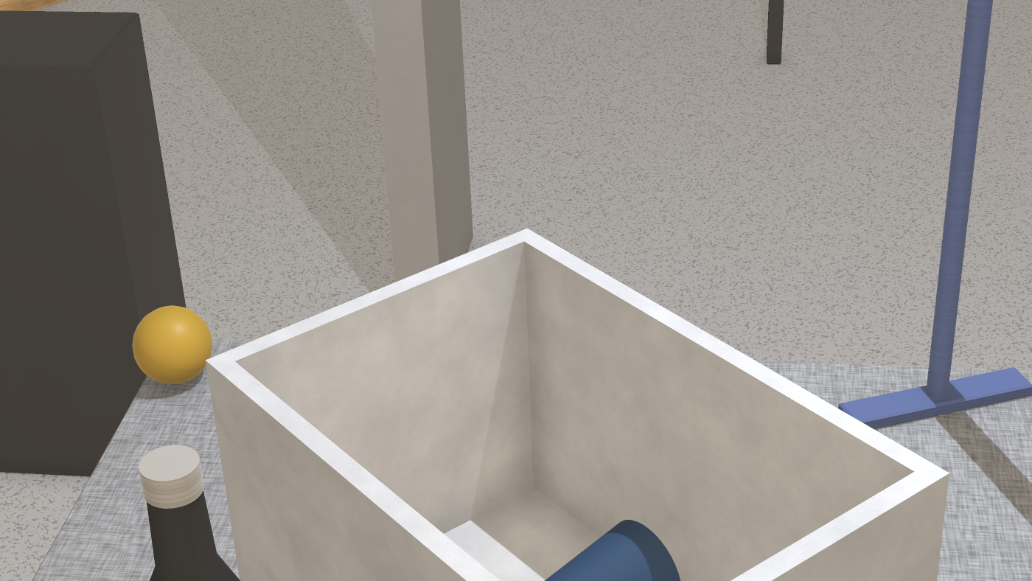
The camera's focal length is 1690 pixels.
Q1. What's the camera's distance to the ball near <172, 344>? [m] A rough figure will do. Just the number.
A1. 1.4

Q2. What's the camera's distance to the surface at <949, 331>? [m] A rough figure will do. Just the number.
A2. 1.3

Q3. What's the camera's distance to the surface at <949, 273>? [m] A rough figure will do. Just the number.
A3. 1.3

